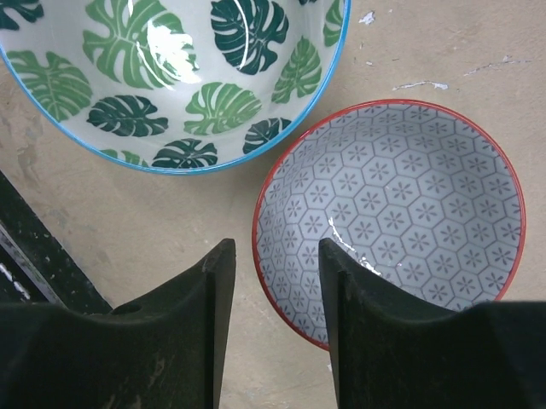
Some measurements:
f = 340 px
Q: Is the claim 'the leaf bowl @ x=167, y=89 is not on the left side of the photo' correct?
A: No
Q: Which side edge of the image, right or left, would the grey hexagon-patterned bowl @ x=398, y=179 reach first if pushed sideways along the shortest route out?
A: Right
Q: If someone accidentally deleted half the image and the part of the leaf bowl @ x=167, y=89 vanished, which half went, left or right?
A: Left
